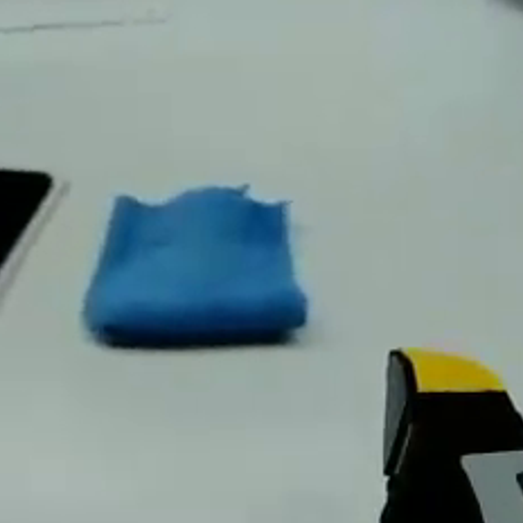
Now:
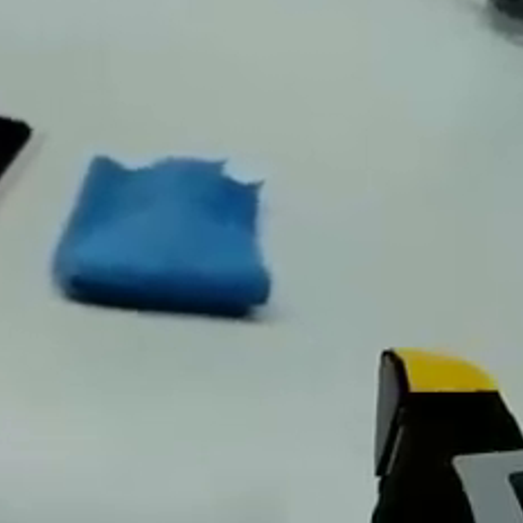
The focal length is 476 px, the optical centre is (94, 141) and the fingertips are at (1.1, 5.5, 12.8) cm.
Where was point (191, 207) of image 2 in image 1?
[216, 237]
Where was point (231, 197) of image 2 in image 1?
[256, 221]
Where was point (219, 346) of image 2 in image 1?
[254, 374]
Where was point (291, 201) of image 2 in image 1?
[319, 217]
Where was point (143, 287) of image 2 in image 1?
[175, 324]
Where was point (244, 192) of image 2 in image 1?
[270, 214]
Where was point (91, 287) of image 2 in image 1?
[123, 331]
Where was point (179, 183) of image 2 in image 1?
[203, 214]
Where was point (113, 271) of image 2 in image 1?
[145, 312]
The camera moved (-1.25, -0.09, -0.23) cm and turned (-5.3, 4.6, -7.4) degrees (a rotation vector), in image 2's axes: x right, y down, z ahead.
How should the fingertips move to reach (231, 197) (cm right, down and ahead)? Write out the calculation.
Same point in image 1: (256, 221)
Lens distortion: too large to triangulate
Estimated depth ≈ 24.7 cm
Right of the camera ≈ 7.3 cm
Down from the camera ≈ 3.0 cm
From the fingertips = (right, down, depth) - fingertips = (7.3, 3.0, 24.7) - (1.1, 5.5, 12.8) = (6.2, -2.5, 11.9) cm
Would closing now pinch that exact spot? no
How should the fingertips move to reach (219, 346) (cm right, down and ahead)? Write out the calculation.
Same point in image 1: (254, 374)
Lens distortion: too large to triangulate
Estimated depth ≈ 19.1 cm
Right of the camera ≈ 5.5 cm
Down from the camera ≈ 9.0 cm
From the fingertips = (right, down, depth) - fingertips = (5.5, 9.0, 19.1) - (1.1, 5.5, 12.8) = (4.4, 3.5, 6.3) cm
Would closing now pinch that exact spot? no
